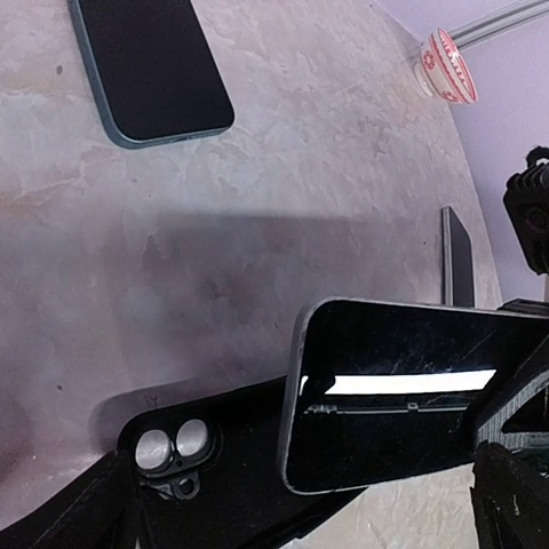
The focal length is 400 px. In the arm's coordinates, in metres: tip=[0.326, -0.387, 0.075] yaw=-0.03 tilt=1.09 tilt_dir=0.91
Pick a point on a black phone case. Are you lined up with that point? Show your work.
Black phone case: at (243, 508)
Where the gripper would land if it went straight down: (170, 453)
Error right in the image ≈ 0.034 m
Error up in the image ≈ -0.026 m
Image right, in the arm's axes = (cos(yaw), sin(yaw)) = (cos(-0.03), sin(-0.03)) = (1.000, -0.030)
Image up, in the arm's axes = (-sin(yaw), cos(yaw)) = (0.030, 1.000)
Move = error right · image right + error up · image up = 0.034 · (1.000, -0.030) + (-0.026) · (0.030, 1.000) = (0.033, -0.027) m
Target = tip + move = (0.326, -0.387) + (0.033, -0.027) = (0.359, -0.414) m
Length of the move = √(0.033² + (-0.027)²) = 0.043 m
Lined up (within 0.02 m)? 0.043 ≥ 0.02, so no
